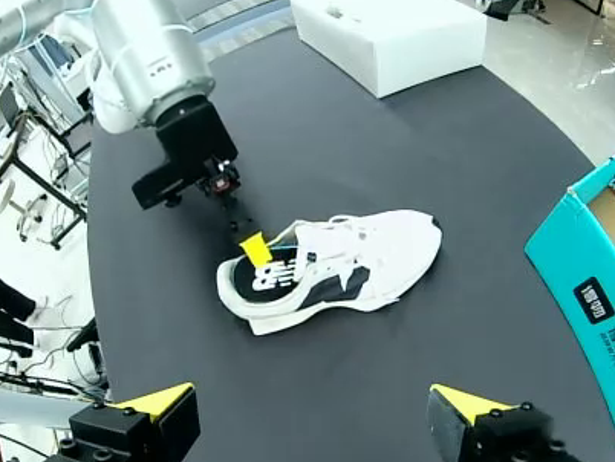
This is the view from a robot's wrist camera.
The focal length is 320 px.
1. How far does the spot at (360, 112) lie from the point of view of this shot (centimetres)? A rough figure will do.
59
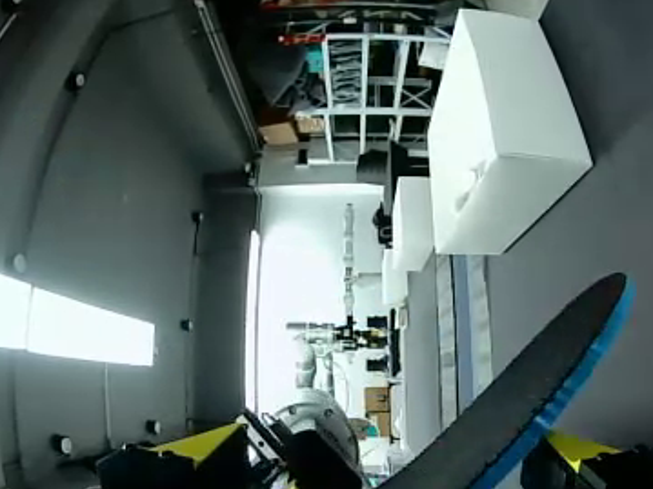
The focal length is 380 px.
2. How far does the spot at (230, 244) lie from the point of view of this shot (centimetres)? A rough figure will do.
509
